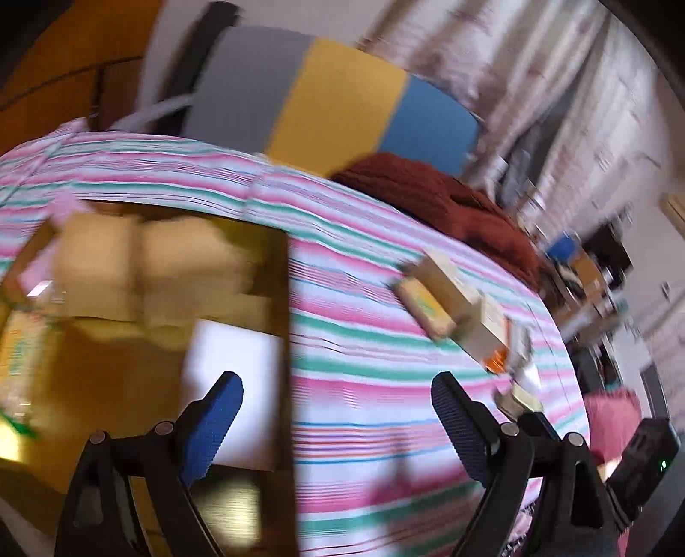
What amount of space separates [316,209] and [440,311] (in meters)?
0.219

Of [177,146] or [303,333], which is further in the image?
[177,146]

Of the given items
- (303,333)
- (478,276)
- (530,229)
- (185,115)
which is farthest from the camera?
(530,229)

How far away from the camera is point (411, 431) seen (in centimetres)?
21.0

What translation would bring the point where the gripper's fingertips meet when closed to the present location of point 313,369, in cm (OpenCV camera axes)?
(-1.9, 2.2, 7.6)

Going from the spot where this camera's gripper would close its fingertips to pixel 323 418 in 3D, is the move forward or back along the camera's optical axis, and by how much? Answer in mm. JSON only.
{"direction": "forward", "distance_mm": 55}

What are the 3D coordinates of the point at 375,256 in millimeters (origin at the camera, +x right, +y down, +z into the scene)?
(53, -58, 353)

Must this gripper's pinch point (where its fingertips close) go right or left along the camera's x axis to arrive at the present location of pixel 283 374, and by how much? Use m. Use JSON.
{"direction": "left", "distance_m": 0.031}

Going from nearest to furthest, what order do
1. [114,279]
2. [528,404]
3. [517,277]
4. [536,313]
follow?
[114,279]
[528,404]
[536,313]
[517,277]

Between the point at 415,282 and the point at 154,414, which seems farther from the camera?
the point at 415,282

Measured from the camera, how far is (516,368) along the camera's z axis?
304mm

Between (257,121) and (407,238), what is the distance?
74.9 cm

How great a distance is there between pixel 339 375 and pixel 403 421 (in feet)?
0.242

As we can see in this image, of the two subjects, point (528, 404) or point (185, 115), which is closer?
point (528, 404)

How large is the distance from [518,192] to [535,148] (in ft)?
0.974

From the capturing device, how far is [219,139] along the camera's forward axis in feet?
2.566

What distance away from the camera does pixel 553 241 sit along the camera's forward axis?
4.426 ft

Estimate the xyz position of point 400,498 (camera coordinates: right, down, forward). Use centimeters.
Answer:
(5.3, 16.4, 16.6)

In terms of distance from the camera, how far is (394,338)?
274 millimetres

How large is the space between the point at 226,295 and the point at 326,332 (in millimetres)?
97

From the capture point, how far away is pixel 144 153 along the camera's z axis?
11.14 inches

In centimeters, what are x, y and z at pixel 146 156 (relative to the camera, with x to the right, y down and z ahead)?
(-29.2, -22.0, 28.1)

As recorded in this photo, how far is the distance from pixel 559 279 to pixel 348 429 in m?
1.857

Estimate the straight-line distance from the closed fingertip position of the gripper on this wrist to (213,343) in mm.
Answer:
71

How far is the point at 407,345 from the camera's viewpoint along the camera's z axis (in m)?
0.277

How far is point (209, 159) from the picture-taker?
0.328 metres

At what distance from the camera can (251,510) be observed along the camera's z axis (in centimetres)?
12.5
